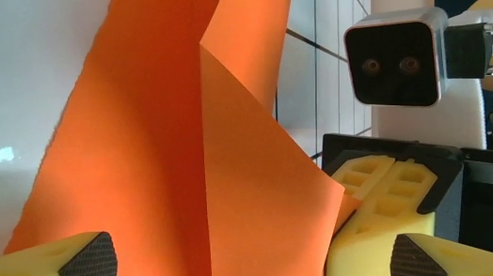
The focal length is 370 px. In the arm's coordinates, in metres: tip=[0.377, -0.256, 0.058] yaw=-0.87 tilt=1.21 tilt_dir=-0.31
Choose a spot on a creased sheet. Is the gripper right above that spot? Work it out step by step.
Creased sheet: at (166, 151)
Spot straight below the gripper: (106, 230)
Offset right in the picture ≈ 0.028 m
Offset up in the picture ≈ 0.024 m
Picture right, in the arm's axes = (cos(yaw), sin(yaw)) = (cos(-0.87), sin(-0.87)) = (0.645, -0.764)
Picture up, in the arm's axes = (-sin(yaw), cos(yaw)) = (0.764, 0.645)
Move = offset right × picture right + offset up × picture up = 0.028 × (0.645, -0.764) + 0.024 × (0.764, 0.645) = (0.036, -0.006) m
New position = tip + move = (0.377, -0.256) + (0.036, -0.006) = (0.413, -0.262) m
Distance to move = √(0.036² + (-0.006)²) = 0.036 m
Lined up (within 0.02 m)? 0.036 ≥ 0.02, so no
